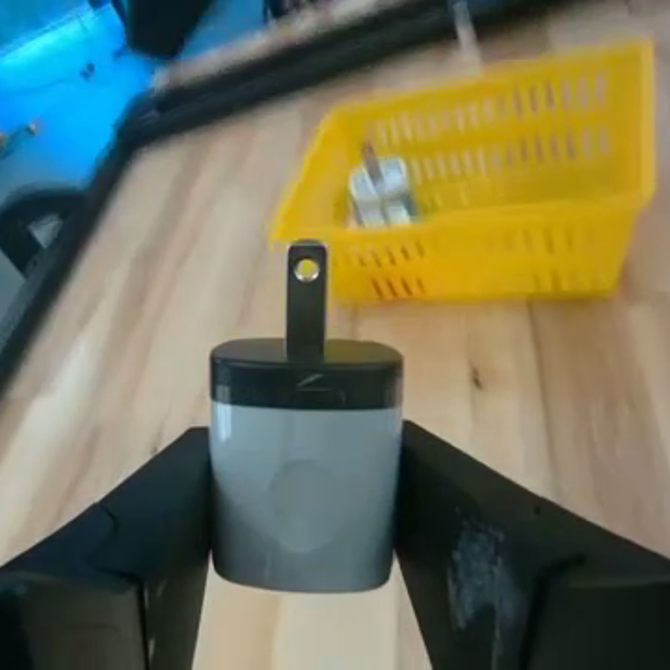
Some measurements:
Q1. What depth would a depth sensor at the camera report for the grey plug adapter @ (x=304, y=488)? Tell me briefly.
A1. Seen from the camera, the grey plug adapter @ (x=304, y=488) lies at a depth of 8.2 centimeters.

